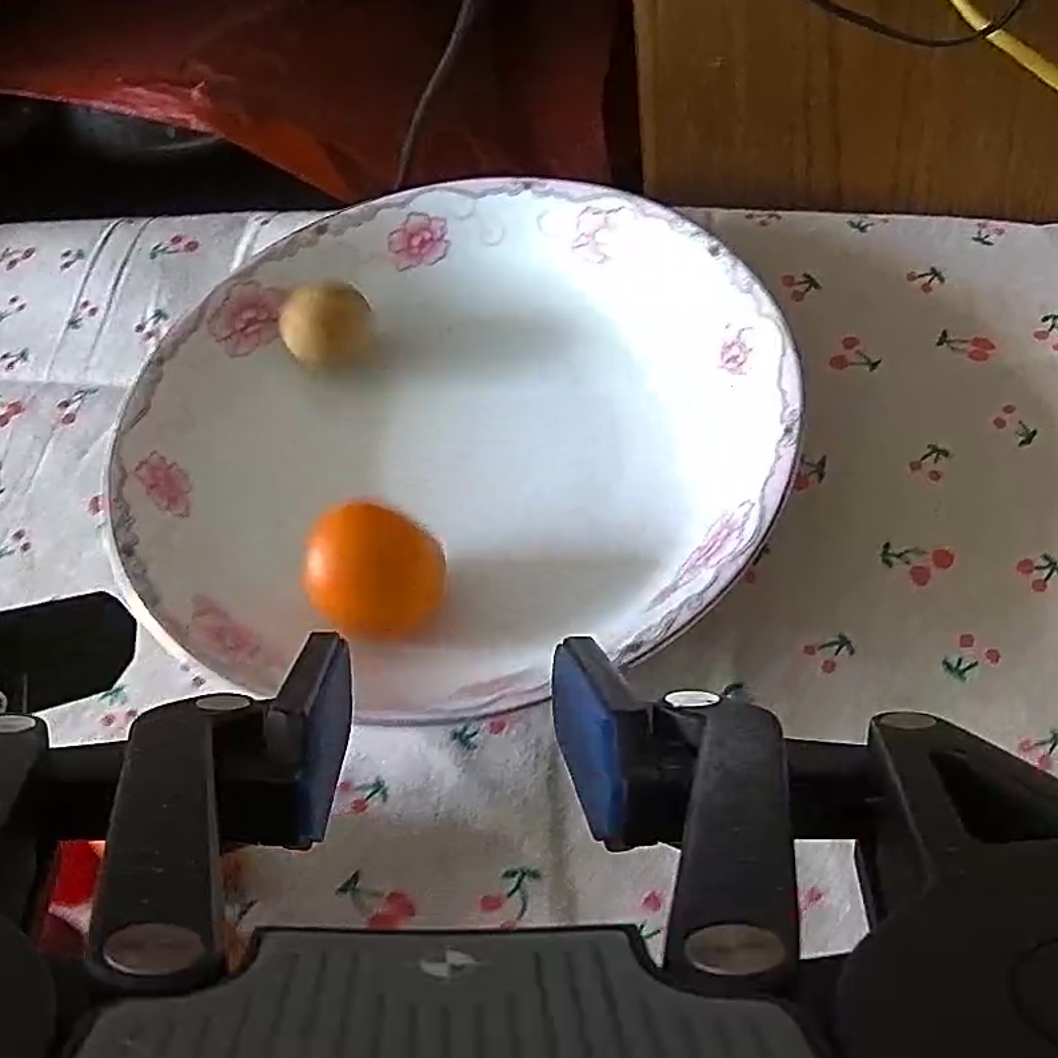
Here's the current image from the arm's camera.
Find the true width of the brown fruit at (324, 323).
Answer:
Around 2.8cm.
For the brown fruit at (324, 323) and the orange at (375, 567), whose distance to the camera is larger?
Answer:
The brown fruit.
The floral bowl at (715, 334) to the brown fruit at (324, 323), how far?
Answer:
Around 10.8cm.
